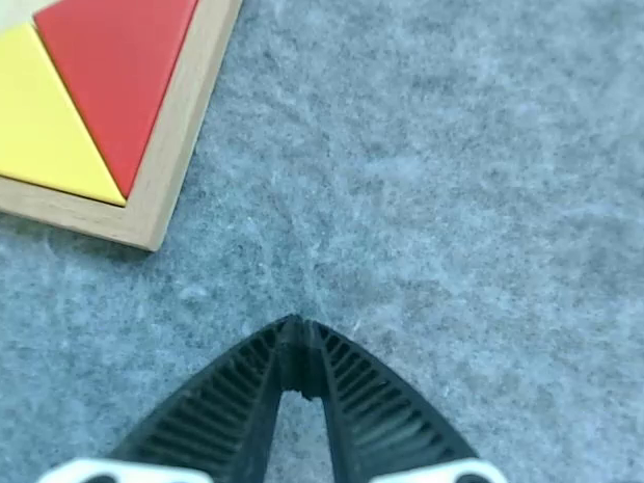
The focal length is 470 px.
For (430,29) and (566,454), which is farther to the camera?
(430,29)

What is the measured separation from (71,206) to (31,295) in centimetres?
2.9

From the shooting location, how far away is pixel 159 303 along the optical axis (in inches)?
5.41

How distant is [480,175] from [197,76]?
9.0 cm

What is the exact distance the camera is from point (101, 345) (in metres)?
0.135

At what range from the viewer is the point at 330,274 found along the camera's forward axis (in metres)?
0.137

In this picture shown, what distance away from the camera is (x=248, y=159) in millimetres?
145

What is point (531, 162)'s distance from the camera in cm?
14.1

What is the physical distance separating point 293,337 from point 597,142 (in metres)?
0.108

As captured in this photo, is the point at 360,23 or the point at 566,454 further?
the point at 360,23

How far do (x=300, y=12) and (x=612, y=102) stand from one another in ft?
0.335

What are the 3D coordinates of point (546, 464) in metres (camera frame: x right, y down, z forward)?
(0.061, 0.061, 0.127)

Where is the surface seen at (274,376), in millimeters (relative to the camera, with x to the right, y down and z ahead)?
(-11, 31, 106)

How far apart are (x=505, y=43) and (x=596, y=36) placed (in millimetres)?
29

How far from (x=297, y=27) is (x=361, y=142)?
1.75 inches

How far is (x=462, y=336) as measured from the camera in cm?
13.3

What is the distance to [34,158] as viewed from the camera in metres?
0.137

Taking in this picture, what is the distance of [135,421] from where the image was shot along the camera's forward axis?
132mm

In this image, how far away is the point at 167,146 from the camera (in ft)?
0.451

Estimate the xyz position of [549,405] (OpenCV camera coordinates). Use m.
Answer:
(0.064, 0.046, 0.130)
